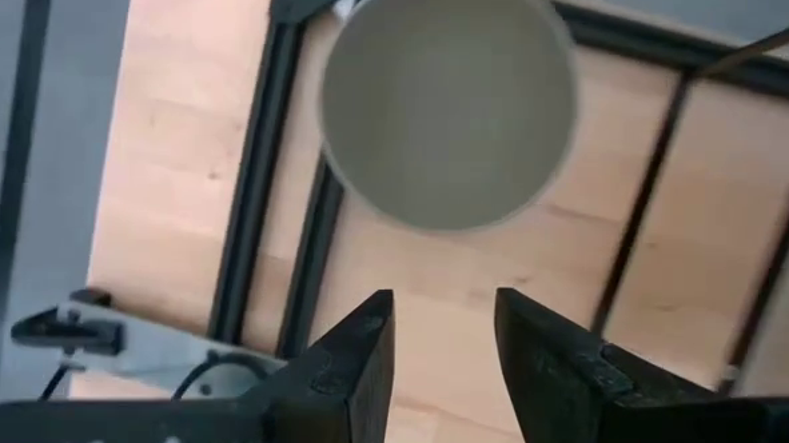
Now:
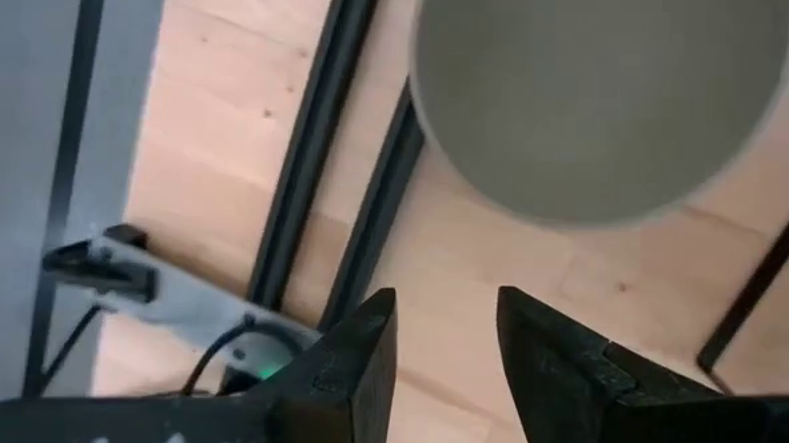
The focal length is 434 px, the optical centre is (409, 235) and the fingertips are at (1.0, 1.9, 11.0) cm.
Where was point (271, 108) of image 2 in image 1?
[216, 171]
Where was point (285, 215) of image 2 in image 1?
[235, 259]
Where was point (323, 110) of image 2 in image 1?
[260, 167]
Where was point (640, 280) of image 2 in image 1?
[534, 272]
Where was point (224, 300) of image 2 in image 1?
[188, 341]
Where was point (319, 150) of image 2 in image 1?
[260, 200]
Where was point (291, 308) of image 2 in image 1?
[250, 340]
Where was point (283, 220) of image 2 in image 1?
[235, 263]
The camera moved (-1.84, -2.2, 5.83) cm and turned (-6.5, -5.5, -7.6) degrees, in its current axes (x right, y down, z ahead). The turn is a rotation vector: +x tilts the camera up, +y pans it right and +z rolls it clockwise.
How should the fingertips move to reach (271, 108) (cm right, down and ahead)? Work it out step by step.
Match in image 1: (216, 171)
Lens distortion: small
Corrected for the turn = (216, 171) rotated by (6.5, 5.5, 7.6) degrees = (273, 101)
Parallax in y = 101 − 108 = -7 px, too small to triangulate
Depth by eye ≈ 26.5 cm
Right of the camera = (x − centre x) × depth / focal length = (271 − 409) × 26.5 / 434 = -8.4 cm
Down from the camera = (y − centre y) × depth / focal length = (108 − 235) × 26.5 / 434 = -7.8 cm
From the fingertips = (right, down, depth) − fingertips = (-8.4, -7.8, 26.5) − (1.0, 1.9, 11.0) = (-9.4, -9.7, 15.5) cm
Between the fingers? no
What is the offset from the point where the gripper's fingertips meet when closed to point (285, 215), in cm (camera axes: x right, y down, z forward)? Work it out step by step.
Match in image 1: (235, 259)
Lens distortion: small
Corrected for the turn = (235, 259) rotated by (6.5, 5.5, 7.6) degrees = (283, 190)
Parallax in y = 190 − 215 = -25 px
Pixels from centre = 190 − 235 = -45 px
Depth = (focal length × move down − pixels from centre × move ahead) / parallax = (434 × (-2.2) − (-45) × 5.83) / (-25) = (-954.8 − (-262.35)) / (-25) = -692.45 / (-25) = 27.7 cm
Right of the camera = (x − centre x) × depth / focal length = (285 − 409) × 27.7 / 434 = -7.9 cm
Down from the camera = (y − centre y) × depth / focal length = (215 − 235) × 27.7 / 434 = -1.3 cm
From the fingertips = (right, down, depth) − fingertips = (-7.9, -1.3, 27.7) − (1.0, 1.9, 11.0) = (-8.9, -3.2, 16.7) cm
Between the fingers? no
